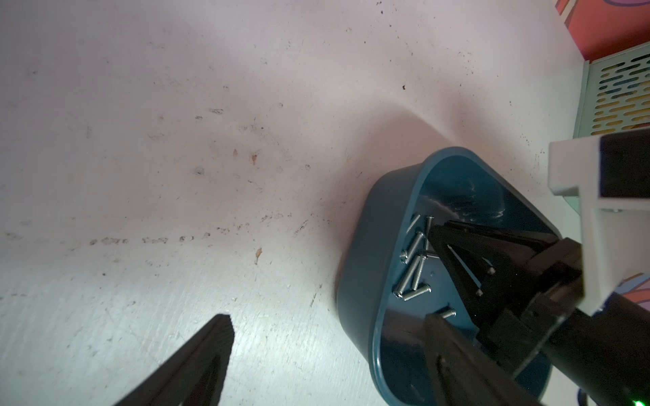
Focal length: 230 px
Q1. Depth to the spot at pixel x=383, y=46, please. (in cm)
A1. Approximately 20.7cm.

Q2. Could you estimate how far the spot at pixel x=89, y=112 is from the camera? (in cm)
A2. That's 11.9cm.

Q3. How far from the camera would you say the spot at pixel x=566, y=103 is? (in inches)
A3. Roughly 15.4in from the viewpoint.

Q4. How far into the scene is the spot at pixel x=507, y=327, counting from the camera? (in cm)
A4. 14.9cm, roughly.

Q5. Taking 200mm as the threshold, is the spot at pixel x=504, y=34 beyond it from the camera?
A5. Yes

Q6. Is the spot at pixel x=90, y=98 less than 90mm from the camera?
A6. No

